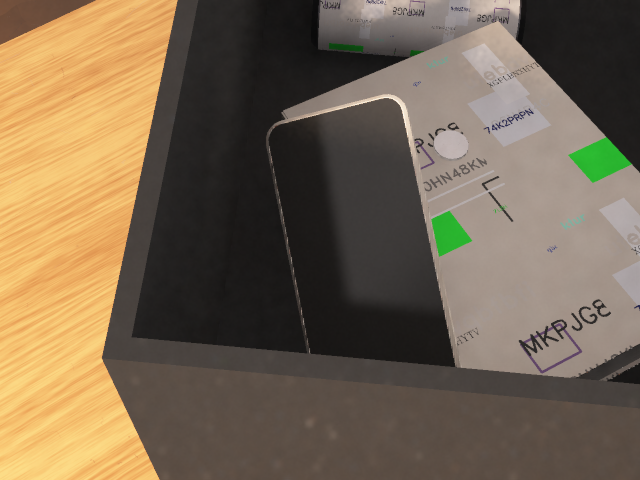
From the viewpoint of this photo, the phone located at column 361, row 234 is 45.3 centimetres away.
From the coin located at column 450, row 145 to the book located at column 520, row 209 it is 5.3 centimetres.
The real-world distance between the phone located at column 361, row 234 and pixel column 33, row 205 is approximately 24.0 centimetres.
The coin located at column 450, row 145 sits 51.9 centimetres from the camera.
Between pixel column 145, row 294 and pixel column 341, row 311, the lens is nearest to pixel column 145, row 294.
